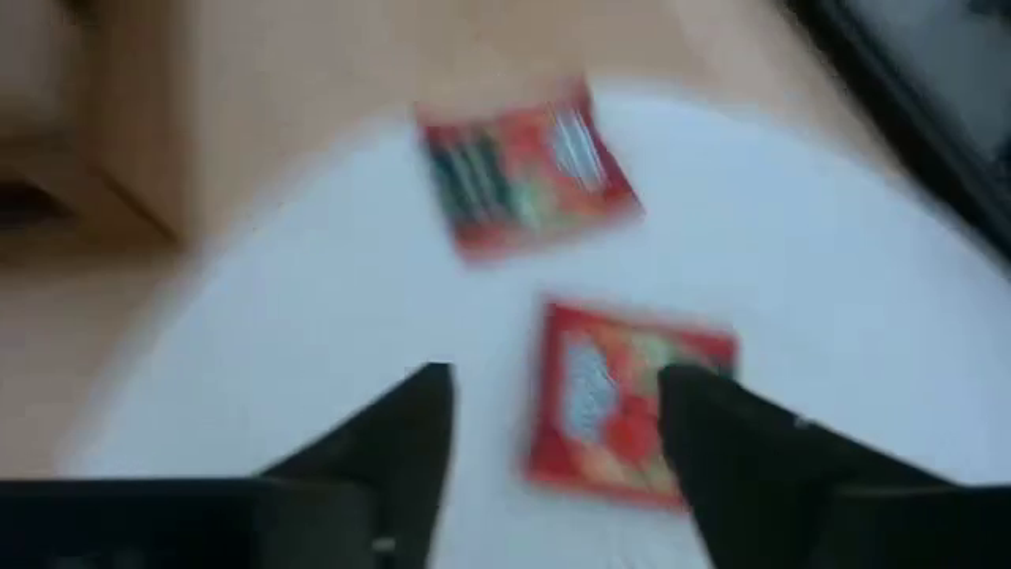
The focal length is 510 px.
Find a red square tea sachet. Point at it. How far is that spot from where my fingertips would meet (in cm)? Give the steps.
Where the fingertips would meet: pixel (557, 375), depth: about 10.9 cm
Red square tea sachet: pixel (594, 452), depth: about 17.0 cm
Ahead = object depth - fingertip depth = 17.0 - 10.9 = 6.1 cm
Right of the fingertips: about 1.9 cm
Down from the fingertips: about 3.6 cm
Distance = sqrt(ahead^2 + right^2 + down^2) = sqrt(6.1^2 + 1.9^2 + 3.6^2) = 7.3 cm
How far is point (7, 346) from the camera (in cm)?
16.1
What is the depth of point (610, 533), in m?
0.164
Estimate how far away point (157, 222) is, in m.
0.159
